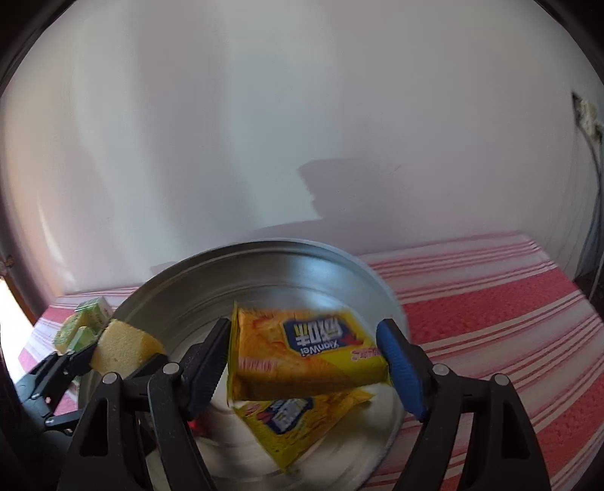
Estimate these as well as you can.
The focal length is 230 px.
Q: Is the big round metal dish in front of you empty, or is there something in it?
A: There is something in it.
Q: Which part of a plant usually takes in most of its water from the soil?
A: The roots usually take in most of a plant's water.
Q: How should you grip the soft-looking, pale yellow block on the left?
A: Gently, without squashing it.
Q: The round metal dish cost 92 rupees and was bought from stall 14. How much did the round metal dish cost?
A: The round metal dish cost 92 rupees.
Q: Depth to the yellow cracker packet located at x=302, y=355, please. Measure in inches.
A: 3.8in
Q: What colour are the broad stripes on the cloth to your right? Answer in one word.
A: Red
